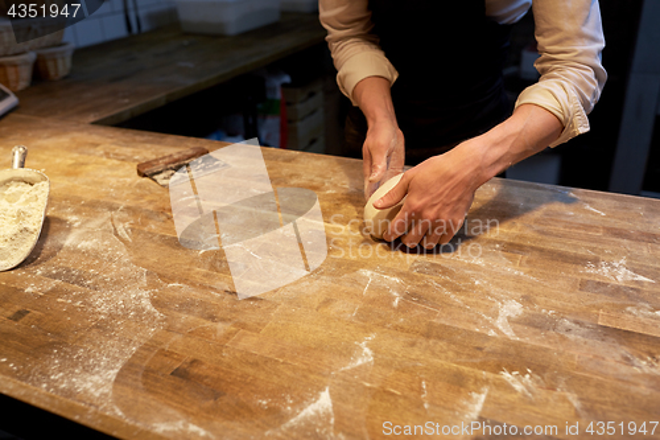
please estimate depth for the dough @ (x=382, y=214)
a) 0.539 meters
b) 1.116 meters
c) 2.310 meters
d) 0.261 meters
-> b
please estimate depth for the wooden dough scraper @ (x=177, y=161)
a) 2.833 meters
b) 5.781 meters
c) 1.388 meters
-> c
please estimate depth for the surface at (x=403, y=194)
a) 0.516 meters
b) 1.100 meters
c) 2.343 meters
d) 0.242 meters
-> b
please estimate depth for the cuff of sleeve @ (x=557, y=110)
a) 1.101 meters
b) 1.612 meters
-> a
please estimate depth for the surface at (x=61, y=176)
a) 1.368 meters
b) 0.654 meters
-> a
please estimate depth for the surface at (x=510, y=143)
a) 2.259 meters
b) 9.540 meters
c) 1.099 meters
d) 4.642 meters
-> c
